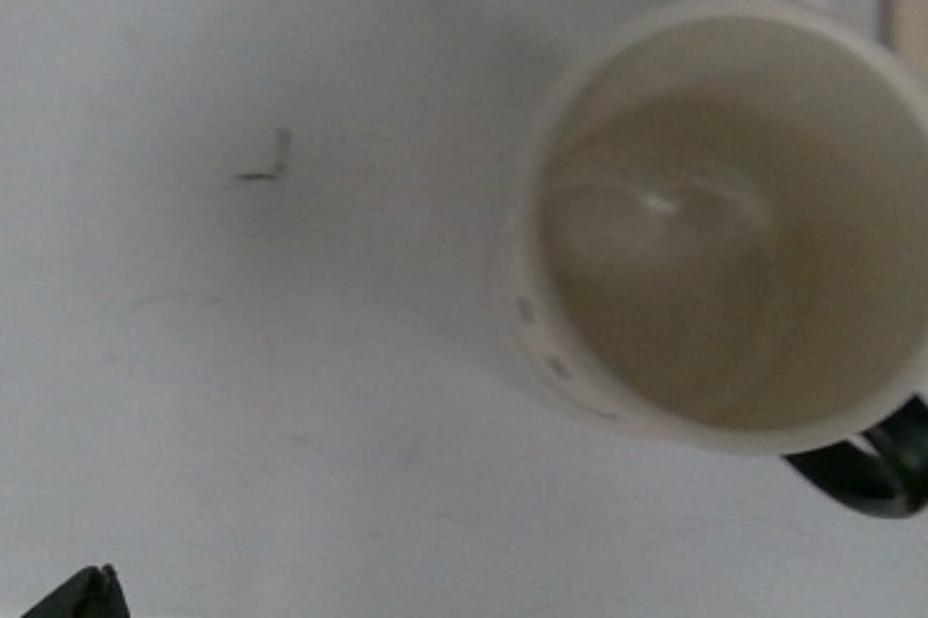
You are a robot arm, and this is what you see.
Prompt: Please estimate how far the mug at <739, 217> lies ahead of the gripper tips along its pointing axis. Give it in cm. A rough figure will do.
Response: 20

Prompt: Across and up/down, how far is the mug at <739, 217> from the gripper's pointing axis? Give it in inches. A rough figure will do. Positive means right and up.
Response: [+3, -2]

